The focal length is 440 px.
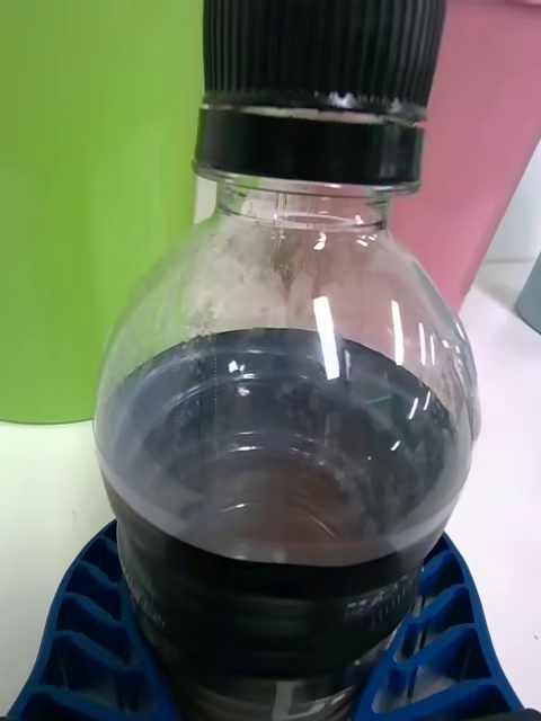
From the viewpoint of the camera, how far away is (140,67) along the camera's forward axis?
0.16m

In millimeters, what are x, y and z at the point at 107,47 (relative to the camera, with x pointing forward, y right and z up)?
(152, -56, 109)

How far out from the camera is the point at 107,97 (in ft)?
0.53

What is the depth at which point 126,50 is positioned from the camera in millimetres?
156

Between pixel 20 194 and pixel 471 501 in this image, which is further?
pixel 471 501

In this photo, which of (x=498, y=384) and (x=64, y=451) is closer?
(x=64, y=451)

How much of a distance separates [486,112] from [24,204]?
248mm

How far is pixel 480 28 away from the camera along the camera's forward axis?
0.23 meters

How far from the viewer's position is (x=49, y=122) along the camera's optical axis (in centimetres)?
15.6

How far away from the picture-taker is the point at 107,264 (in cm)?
19.9

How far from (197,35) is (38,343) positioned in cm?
15.0

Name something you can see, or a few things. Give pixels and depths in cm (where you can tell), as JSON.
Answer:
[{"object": "pink bin", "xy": [486, 145], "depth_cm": 26.3}, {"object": "PET bottle", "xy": [282, 429]}, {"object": "lime green bin", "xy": [90, 202], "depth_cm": 17.9}]

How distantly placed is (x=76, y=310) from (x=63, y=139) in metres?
0.07

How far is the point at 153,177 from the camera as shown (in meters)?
0.19

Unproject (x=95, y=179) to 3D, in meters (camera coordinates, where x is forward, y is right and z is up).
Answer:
(0.175, -0.069, 0.073)

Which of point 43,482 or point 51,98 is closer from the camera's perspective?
point 51,98

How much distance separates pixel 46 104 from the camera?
153mm
